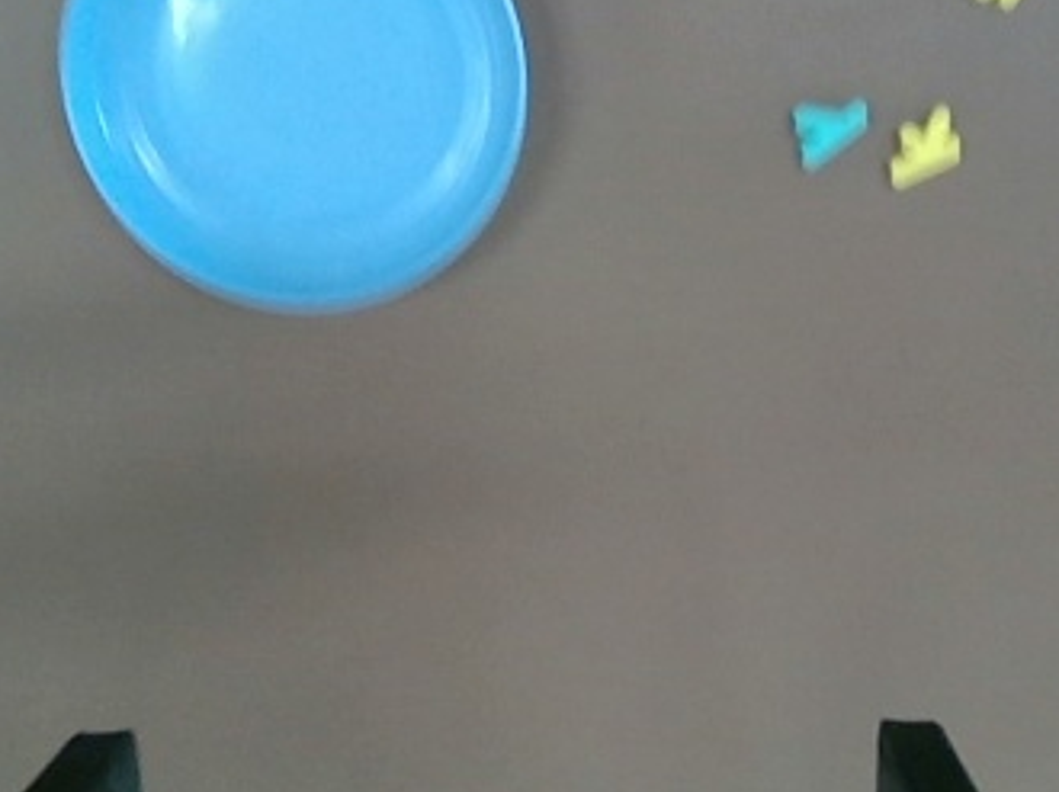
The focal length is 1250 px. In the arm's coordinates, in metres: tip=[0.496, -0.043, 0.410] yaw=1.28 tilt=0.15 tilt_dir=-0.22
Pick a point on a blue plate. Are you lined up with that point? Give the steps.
Blue plate: pixel (290, 72)
Where the gripper would land: (559, 200)
Gap right in the image ≈ -0.116 m
Gap up in the image ≈ 0.061 m
Image right, in the arm's axes = (cos(yaw), sin(yaw)) = (cos(1.28), sin(1.28)) = (0.287, 0.958)
Image up, in the arm's axes = (-sin(yaw), cos(yaw)) = (-0.958, 0.287)
Move = gap right * image right + gap up * image up = -0.116 * (0.287, 0.958) + 0.061 * (-0.958, 0.287) = (-0.092, -0.094) m
Target = tip + move = (0.496, -0.043) + (-0.092, -0.094) = (0.404, -0.137) m
Distance to move = sqrt((-0.092)^2 + (-0.094)^2) = 0.132 m
Lined up (within 0.02 m)? 0.132 >= 0.02, so no
